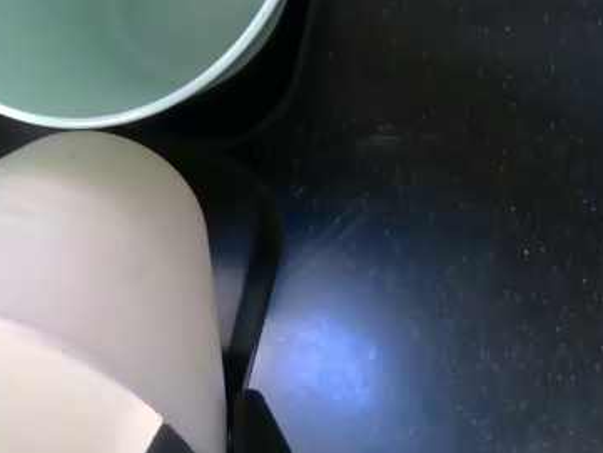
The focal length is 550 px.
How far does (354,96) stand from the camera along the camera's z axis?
0.521 ft

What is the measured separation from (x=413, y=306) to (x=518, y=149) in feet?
0.178

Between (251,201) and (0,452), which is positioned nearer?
(0,452)

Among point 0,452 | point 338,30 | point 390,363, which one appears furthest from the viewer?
point 390,363

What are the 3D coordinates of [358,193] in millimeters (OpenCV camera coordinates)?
(16, -10, 165)

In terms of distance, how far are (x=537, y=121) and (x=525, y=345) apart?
6.7 centimetres

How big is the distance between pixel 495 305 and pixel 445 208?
1.33 inches

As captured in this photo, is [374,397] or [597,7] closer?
[597,7]

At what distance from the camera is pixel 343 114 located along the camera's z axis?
160 mm

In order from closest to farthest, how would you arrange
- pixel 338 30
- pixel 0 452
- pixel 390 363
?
1. pixel 0 452
2. pixel 338 30
3. pixel 390 363

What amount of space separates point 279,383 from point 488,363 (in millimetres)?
65

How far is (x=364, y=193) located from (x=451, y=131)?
2.9 centimetres

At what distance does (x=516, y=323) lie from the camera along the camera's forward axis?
0.175 metres

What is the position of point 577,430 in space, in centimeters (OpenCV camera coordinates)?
(8.4, 6.3, 18.2)

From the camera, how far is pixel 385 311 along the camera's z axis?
0.175 metres

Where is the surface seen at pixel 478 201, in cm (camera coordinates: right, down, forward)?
(5.0, -0.7, 16.7)

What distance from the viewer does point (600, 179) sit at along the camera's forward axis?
0.544 ft

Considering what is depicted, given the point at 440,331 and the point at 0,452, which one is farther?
the point at 440,331

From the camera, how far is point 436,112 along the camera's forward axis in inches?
6.32

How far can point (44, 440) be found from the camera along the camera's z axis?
0.334 feet

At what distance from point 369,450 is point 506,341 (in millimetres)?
56

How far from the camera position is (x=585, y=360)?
17.8 cm

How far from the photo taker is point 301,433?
183 mm
